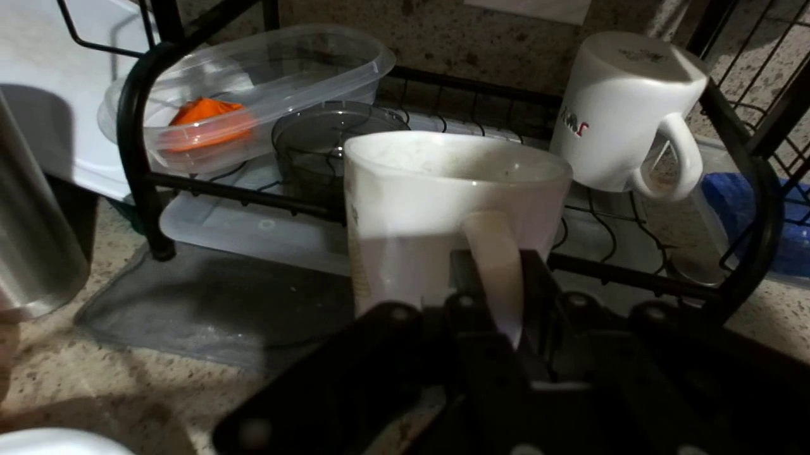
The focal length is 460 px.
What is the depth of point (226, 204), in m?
0.353
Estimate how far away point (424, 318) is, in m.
0.128
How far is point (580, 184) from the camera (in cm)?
41.0
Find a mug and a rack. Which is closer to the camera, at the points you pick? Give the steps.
Mug: pixel (640, 79), depth: about 33.0 cm
Rack: pixel (498, 106), depth: about 49.0 cm
Depths: 33.0 < 49.0
Closer to the camera: mug
